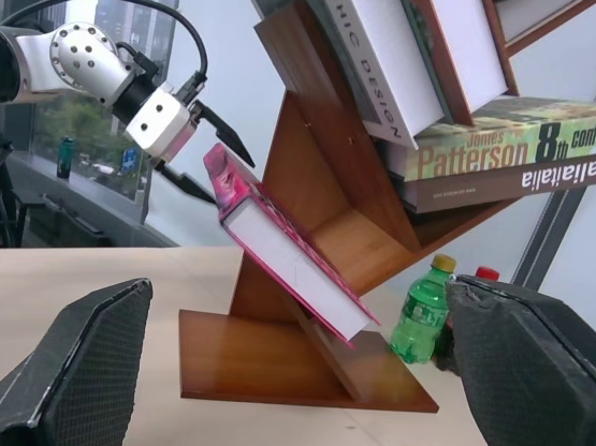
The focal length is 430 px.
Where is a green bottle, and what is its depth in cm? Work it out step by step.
Location: (423, 324)
Edges: (406, 362), (444, 254)
Apparent size = sqrt((444 - 406)^2 + (362 - 254)^2) = 114 px
Actual size ≈ 15.4 cm
Depth = focal length * actual size / apparent size = 430 * 15.4 / 114 = 58.1 cm
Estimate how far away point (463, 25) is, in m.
0.265
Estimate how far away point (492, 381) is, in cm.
8.0
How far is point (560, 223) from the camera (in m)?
0.757
